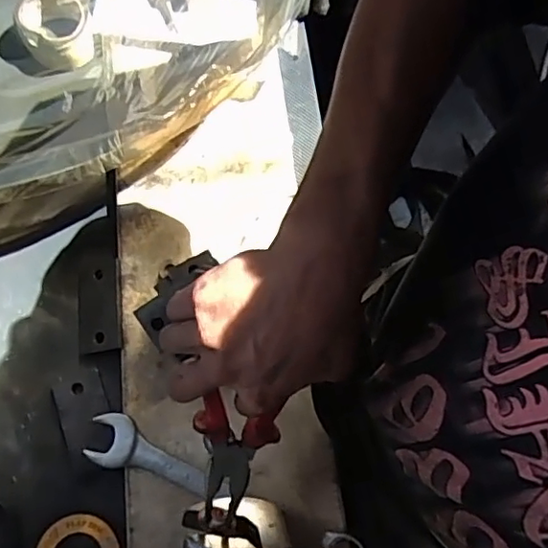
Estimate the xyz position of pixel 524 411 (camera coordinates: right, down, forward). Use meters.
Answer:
(0.130, 0.071, 0.310)

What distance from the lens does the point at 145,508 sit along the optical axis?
55.8 cm

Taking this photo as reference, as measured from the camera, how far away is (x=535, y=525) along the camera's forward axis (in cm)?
29.9

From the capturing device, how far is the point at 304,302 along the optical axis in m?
0.320

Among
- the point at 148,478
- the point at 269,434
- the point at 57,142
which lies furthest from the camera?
the point at 148,478

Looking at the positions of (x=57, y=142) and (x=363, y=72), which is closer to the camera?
(x=363, y=72)

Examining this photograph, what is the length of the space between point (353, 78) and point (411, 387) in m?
0.207

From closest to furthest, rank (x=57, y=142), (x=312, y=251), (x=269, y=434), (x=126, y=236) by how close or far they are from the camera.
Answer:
(x=312, y=251), (x=269, y=434), (x=57, y=142), (x=126, y=236)

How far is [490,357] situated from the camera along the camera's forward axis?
338 millimetres

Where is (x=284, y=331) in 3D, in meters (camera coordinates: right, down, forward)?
(0.005, 0.032, 0.325)

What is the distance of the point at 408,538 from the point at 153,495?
0.781 feet

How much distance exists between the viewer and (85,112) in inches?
19.06

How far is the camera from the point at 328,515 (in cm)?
56.7

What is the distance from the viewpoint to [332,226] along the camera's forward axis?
312mm

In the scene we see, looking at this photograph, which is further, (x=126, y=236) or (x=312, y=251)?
(x=126, y=236)

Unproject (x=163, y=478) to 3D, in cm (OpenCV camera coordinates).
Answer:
(-10.8, 19.9, 56.4)

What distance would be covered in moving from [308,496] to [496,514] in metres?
0.285

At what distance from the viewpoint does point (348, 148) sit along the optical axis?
0.326 metres

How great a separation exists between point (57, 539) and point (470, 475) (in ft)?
1.339

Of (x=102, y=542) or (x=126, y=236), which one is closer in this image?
(x=102, y=542)

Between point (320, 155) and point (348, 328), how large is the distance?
100 millimetres

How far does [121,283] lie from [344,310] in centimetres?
36.0

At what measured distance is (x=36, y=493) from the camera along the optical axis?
564mm
